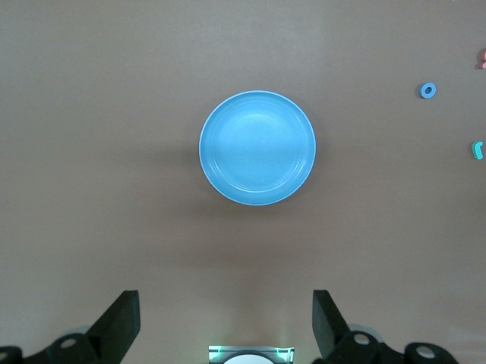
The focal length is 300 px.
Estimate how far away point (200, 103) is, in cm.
49.4
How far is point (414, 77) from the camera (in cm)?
48.6
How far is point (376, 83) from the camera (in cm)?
48.8
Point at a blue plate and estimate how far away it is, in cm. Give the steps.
Location: (257, 142)
Opposite edges: (199, 147), (315, 147)
Size in pixels = 315 - 199 = 116 px
True size ~ 19.7 cm
Depth = focal length * true size / size in pixels = 300 * 19.7 / 116 = 50.9 cm
